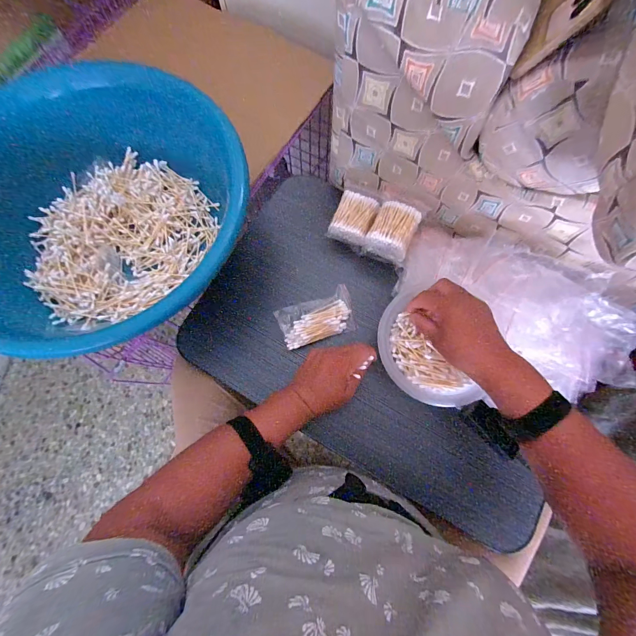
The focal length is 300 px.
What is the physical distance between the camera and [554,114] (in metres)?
0.305

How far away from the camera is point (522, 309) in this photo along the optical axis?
427 mm

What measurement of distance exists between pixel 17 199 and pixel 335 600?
651mm

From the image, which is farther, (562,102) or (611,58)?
(562,102)

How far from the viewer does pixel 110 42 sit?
692mm

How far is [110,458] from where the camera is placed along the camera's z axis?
0.847 m

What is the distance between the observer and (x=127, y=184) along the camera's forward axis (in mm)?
487

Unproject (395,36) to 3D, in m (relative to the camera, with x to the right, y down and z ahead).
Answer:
(0.075, -0.269, 0.289)

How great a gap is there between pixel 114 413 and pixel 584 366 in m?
1.092

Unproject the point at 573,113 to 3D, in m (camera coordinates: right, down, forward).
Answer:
(0.253, -0.202, 0.299)

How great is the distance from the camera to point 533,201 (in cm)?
41.0

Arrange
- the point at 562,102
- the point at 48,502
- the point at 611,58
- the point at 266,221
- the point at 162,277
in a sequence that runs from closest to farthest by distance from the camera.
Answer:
the point at 611,58, the point at 562,102, the point at 162,277, the point at 266,221, the point at 48,502

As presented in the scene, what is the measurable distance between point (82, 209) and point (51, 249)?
0.247 feet

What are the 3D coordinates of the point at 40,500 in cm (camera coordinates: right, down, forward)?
(-74.2, 48.6, 80.5)

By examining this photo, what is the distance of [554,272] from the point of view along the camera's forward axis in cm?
44.1

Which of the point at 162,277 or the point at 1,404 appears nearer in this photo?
the point at 162,277

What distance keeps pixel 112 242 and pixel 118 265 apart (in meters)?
0.036

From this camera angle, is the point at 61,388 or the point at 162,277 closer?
the point at 162,277

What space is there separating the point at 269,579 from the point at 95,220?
514mm

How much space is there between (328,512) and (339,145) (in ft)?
1.561

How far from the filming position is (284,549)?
20.5cm

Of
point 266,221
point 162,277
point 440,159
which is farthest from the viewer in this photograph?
point 266,221

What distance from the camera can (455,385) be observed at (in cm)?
41.3
